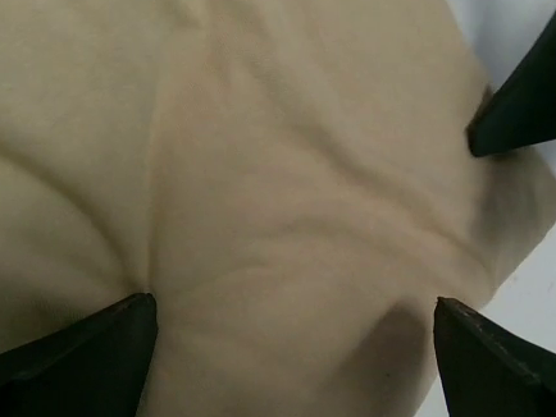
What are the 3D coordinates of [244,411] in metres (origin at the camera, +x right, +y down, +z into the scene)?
(-0.010, 0.058, 0.141)

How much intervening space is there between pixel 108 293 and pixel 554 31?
183 mm

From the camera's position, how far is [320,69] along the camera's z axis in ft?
0.57

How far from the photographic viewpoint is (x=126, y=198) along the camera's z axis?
5.49 inches

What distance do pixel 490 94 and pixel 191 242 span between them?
152 mm

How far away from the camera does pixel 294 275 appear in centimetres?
15.9

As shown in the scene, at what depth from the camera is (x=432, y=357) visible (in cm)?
17.8

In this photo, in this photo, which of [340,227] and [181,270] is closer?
[181,270]

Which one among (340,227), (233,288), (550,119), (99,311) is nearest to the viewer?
(99,311)

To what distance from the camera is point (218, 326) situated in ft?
0.48

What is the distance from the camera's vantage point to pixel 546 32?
0.19 meters

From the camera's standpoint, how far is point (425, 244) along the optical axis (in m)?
0.18

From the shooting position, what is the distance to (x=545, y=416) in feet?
0.24

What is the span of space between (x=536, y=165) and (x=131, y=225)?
0.19 m

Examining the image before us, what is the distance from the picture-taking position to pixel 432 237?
0.19 metres

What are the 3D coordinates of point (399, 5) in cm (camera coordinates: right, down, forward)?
(4.7, -7.9, 20.0)

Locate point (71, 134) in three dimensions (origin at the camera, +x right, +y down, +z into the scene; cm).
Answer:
(-5.3, -1.9, 13.5)

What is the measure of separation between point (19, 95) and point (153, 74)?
3.5 cm

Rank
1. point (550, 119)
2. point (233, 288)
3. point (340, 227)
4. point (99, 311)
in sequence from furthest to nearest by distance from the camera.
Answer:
point (550, 119)
point (340, 227)
point (233, 288)
point (99, 311)

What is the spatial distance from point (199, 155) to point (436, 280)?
98 mm

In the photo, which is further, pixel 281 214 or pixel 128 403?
pixel 281 214

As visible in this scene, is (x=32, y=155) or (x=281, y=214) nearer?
(x=32, y=155)

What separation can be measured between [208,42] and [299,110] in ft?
0.11
